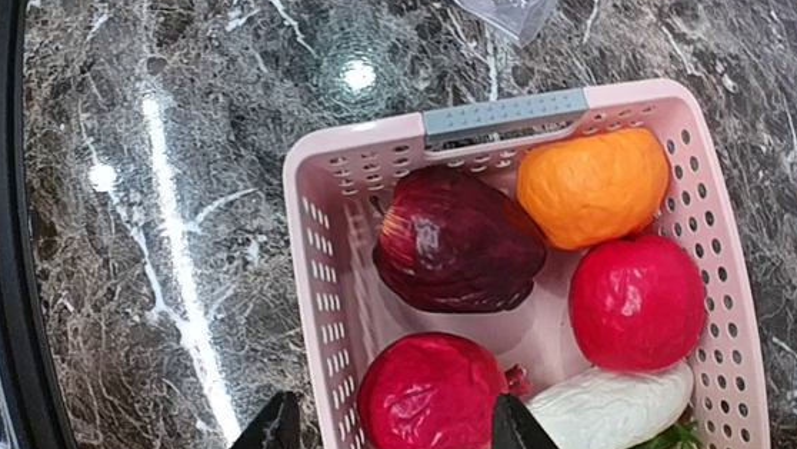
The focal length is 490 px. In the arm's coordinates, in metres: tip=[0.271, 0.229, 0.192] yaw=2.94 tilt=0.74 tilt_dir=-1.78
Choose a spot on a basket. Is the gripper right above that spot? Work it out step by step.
Basket: pixel (342, 166)
Spot straight below the gripper: (394, 361)
Gap right in the image ≈ -0.025 m
Gap up in the image ≈ 0.091 m
Image right, in the arm's axes = (cos(yaw), sin(yaw)) = (cos(2.94), sin(2.94)) = (-0.980, 0.200)
Image up, in the arm's axes = (-sin(yaw), cos(yaw)) = (-0.200, -0.980)
Move = gap right × image right + gap up × image up = -0.025 × (-0.980, 0.200) + 0.091 × (-0.200, -0.980) = (0.006, -0.094) m
Goal = tip + move = (0.271, 0.229) + (0.006, -0.094) = (0.277, 0.135) m
Length of the move = √(0.006² + (-0.094)²) = 0.094 m
Lined up (within 0.02 m)? 0.094 ≥ 0.02, so no
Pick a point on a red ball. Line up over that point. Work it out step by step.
Red ball: pixel (637, 295)
Spot straight below the gripper: (394, 361)
Gap right in the image ≈ 0.114 m
Gap up in the image ≈ 0.025 m
Image right, in the arm's axes = (cos(yaw), sin(yaw)) = (cos(2.94), sin(2.94)) = (-0.980, 0.200)
Image up, in the arm's axes = (-sin(yaw), cos(yaw)) = (-0.200, -0.980)
Move = gap right × image right + gap up × image up = 0.114 × (-0.980, 0.200) + 0.025 × (-0.200, -0.980) = (-0.117, -0.002) m
Goal = tip + move = (0.271, 0.229) + (-0.117, -0.002) = (0.154, 0.227) m
Length of the move = √((-0.117)² + (-0.002)²) = 0.117 m
Already lined up (within 0.02 m)? 0.117 ≥ 0.02, so no
